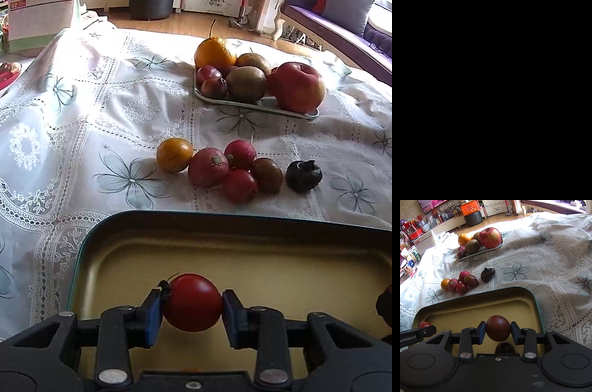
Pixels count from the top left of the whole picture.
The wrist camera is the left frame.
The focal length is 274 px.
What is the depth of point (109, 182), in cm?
24.5
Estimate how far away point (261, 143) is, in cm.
33.8
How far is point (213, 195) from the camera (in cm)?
28.3
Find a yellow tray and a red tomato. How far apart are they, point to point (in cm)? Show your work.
Yellow tray: pixel (265, 228), depth ≈ 21.9 cm
Red tomato: pixel (192, 303), depth ≈ 13.9 cm
Gap in the image plane ≈ 7.1 cm
Depth gap = 21.9 - 13.9 = 8.0 cm
Straight-line distance = √(gap in the image plane² + depth gap²) = √(7.1² + 8.0²) = 10.7 cm
